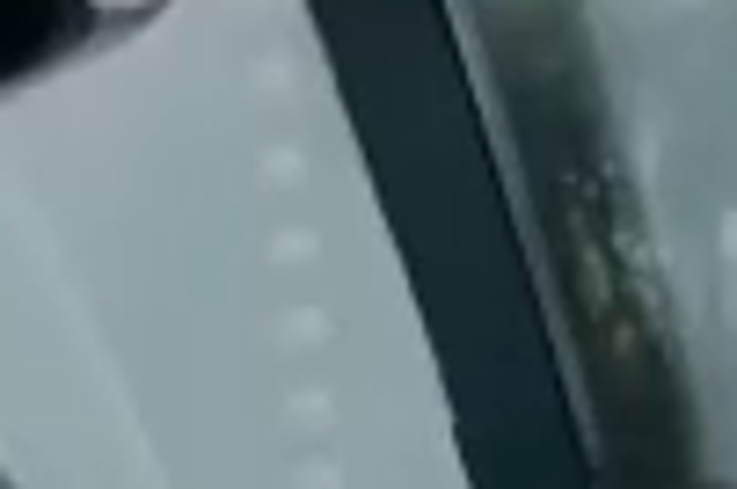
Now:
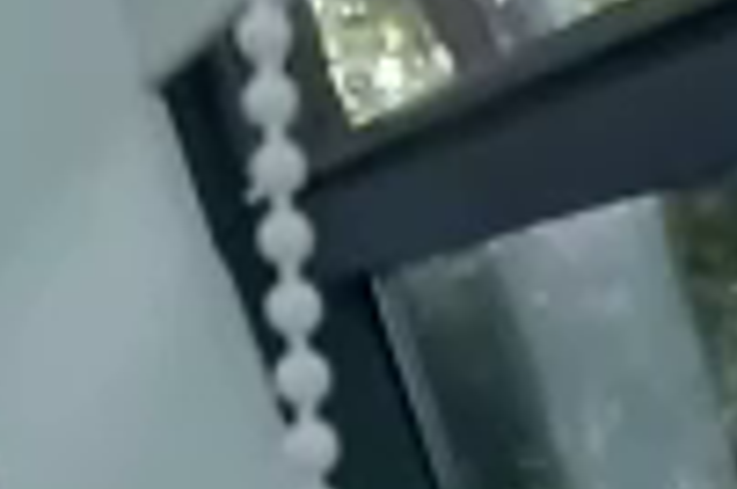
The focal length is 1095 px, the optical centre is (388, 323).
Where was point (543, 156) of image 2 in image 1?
out of view
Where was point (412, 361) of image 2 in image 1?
[476, 51]
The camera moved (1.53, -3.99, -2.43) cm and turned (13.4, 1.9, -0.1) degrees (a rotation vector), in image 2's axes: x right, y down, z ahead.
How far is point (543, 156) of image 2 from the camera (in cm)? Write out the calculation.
Same point in image 1: out of view, so can't triangulate
Depth by eye ~ 62.4 cm
